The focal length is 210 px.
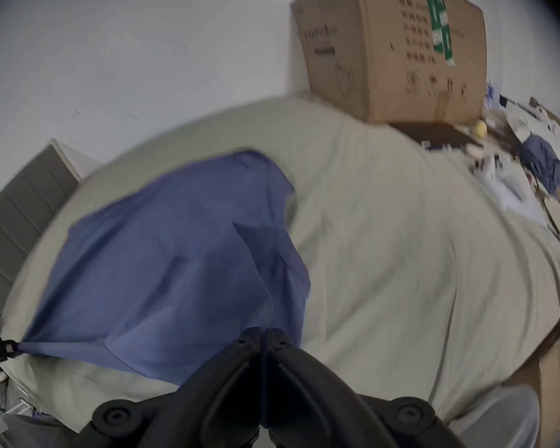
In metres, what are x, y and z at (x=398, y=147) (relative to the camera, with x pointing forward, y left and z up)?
(0.395, -0.261, 0.170)

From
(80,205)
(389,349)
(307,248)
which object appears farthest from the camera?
(80,205)

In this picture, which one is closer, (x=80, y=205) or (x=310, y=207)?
(x=310, y=207)

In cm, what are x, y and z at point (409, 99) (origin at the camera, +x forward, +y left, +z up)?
(45.1, -36.6, 35.5)

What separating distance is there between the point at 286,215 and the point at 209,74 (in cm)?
94.4

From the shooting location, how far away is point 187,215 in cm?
31.9

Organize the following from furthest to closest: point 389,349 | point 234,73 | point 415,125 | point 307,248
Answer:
point 234,73, point 415,125, point 307,248, point 389,349

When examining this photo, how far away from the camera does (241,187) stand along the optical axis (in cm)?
34.4

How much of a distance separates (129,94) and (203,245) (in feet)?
3.562

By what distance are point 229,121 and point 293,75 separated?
46.4 cm

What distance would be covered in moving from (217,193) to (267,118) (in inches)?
17.25

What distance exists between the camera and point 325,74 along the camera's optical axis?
665mm

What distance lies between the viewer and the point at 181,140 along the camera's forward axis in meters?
0.691

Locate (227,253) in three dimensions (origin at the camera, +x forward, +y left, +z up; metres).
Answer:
(0.246, 0.063, -0.036)

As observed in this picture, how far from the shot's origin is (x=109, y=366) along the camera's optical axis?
158mm

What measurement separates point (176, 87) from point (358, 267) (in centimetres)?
110.7

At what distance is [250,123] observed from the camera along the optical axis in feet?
2.131

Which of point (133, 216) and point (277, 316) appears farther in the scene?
point (133, 216)

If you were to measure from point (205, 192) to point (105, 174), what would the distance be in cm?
83.2

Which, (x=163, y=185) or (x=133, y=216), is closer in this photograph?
(x=133, y=216)

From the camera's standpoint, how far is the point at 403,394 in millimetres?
118

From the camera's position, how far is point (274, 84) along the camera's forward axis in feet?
2.969

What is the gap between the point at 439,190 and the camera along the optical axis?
28.3 cm
